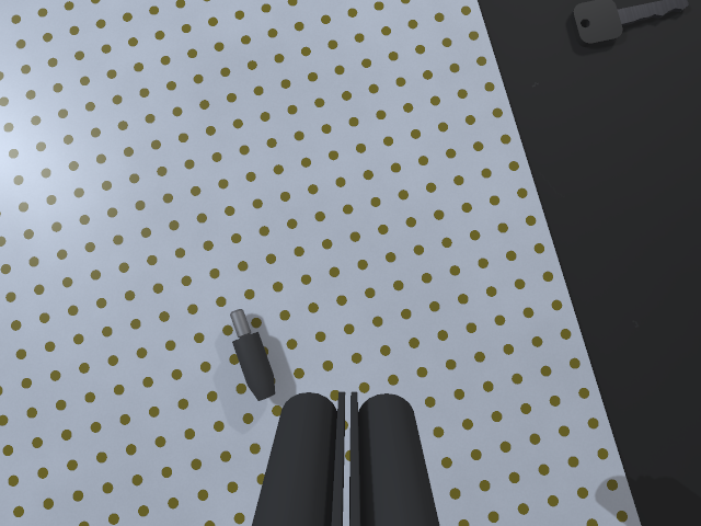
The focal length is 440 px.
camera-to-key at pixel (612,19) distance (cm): 19
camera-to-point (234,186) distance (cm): 18
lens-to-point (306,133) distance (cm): 19
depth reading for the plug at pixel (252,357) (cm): 17
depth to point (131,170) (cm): 19
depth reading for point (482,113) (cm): 19
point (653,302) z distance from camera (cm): 18
